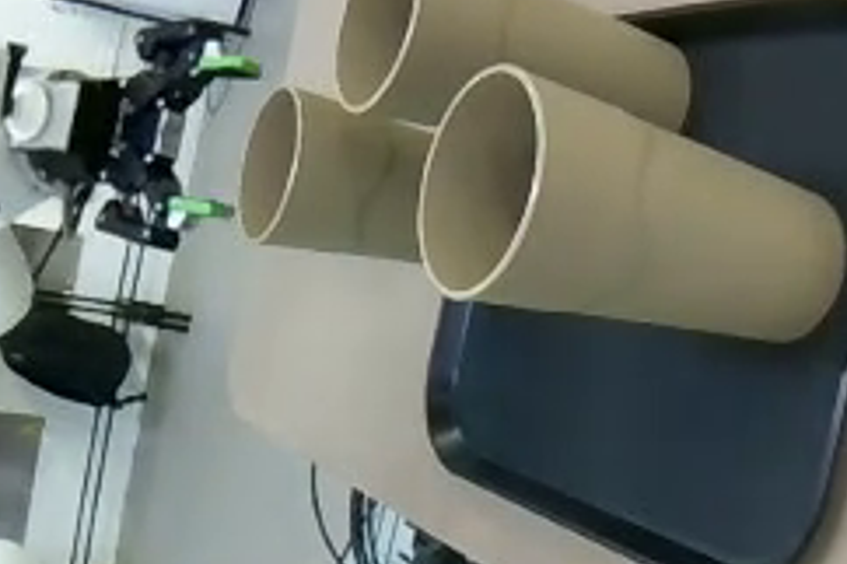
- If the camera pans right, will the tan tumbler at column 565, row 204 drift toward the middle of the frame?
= yes
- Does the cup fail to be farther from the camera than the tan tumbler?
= no
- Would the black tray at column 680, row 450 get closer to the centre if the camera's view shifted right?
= yes
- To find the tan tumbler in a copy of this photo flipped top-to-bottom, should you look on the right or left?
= right
